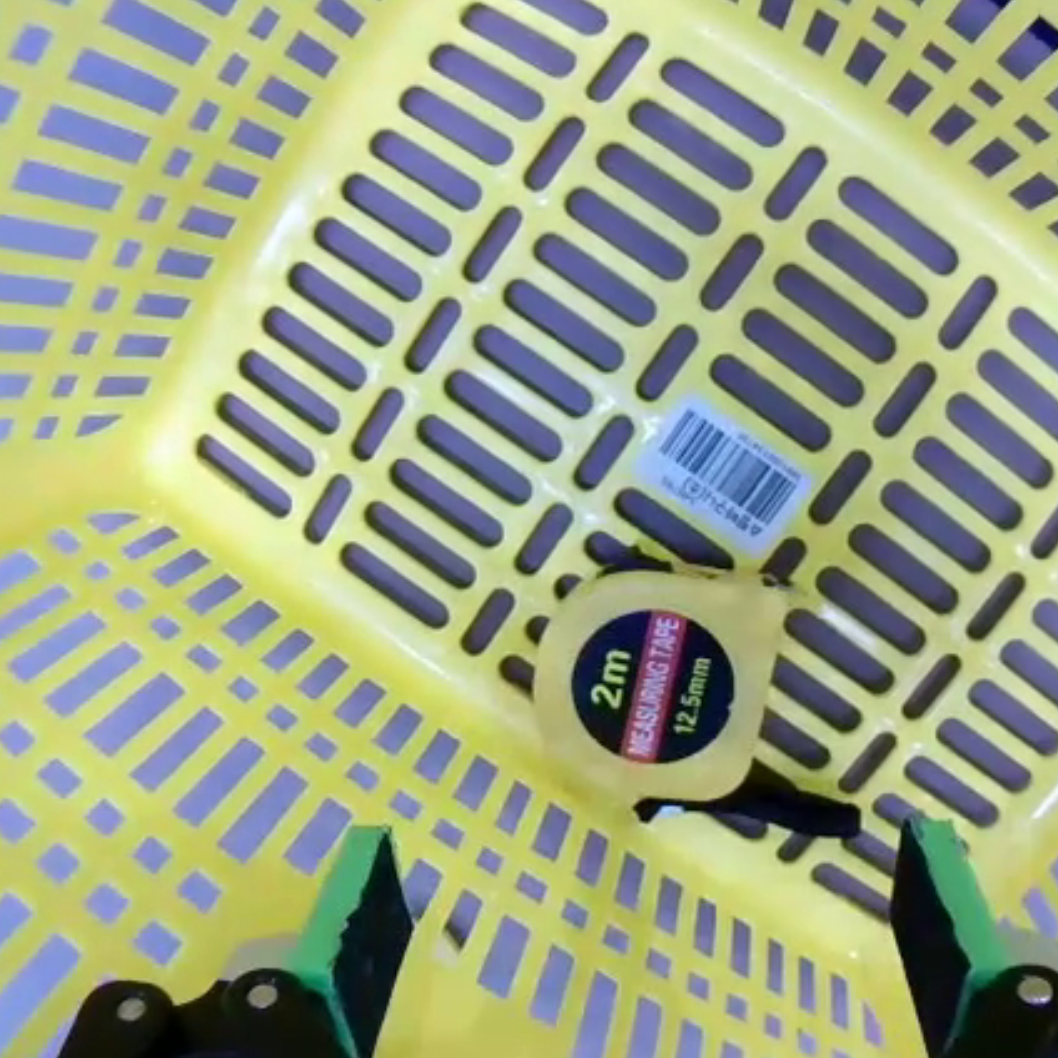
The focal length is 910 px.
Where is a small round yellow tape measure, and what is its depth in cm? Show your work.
Pixel: (660, 682)
Edge pixels: (543, 655), (762, 706)
Size in pixels = √((762 − 543)² + (706 − 655)²) = 225 px
Physical size ≈ 5.4 cm
Depth = focal length × physical size ÷ size in pixels = 910 × 5.4 ÷ 225 = 21.8 cm
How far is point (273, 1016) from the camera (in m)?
0.088
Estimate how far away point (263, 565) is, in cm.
23.8
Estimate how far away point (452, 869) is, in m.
0.195
